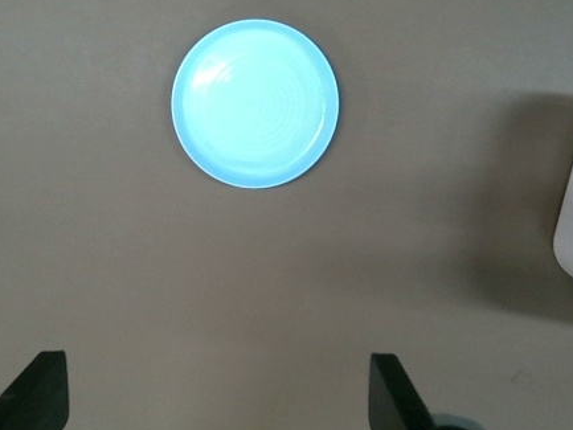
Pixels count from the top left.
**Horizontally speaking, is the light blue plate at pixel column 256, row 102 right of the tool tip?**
Yes.

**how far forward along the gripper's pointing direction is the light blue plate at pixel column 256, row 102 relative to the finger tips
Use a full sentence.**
Looking down the gripper's axis, the fingertips are behind the light blue plate at pixel column 256, row 102 by 42.7 centimetres.

